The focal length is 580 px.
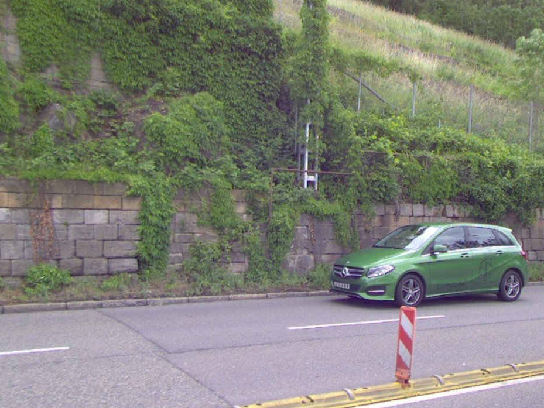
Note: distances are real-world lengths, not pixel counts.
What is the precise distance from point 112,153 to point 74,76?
222cm

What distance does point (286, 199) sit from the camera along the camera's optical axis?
12.7m

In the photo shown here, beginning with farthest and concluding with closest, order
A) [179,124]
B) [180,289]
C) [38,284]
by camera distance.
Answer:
1. [179,124]
2. [180,289]
3. [38,284]

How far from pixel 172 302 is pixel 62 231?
2307mm

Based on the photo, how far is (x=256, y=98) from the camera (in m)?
14.7

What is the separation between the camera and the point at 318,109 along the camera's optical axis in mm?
13702

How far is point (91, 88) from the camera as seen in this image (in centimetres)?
1271

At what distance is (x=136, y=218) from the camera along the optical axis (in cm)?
1103

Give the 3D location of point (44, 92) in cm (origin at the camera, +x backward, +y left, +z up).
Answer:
(-1167, 454, 214)

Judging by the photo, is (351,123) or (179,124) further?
(351,123)

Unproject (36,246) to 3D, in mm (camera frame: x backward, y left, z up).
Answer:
(-10147, 4108, -719)

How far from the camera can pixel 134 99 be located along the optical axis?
12738 mm

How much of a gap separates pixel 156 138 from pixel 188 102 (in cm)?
131

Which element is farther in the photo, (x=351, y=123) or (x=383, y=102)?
(x=383, y=102)

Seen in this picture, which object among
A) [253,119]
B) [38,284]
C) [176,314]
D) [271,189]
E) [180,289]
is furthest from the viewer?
[253,119]

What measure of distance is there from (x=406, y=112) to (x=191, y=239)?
28.3 feet

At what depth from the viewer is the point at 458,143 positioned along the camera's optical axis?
15380 mm

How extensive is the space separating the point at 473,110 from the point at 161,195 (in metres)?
14.4

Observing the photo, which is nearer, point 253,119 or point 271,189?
point 271,189

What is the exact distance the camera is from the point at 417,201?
14.4 meters

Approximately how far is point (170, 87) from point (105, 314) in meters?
6.20

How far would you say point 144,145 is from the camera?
39.4 ft

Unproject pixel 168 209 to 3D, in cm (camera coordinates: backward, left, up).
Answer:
(-1164, 207, -11)
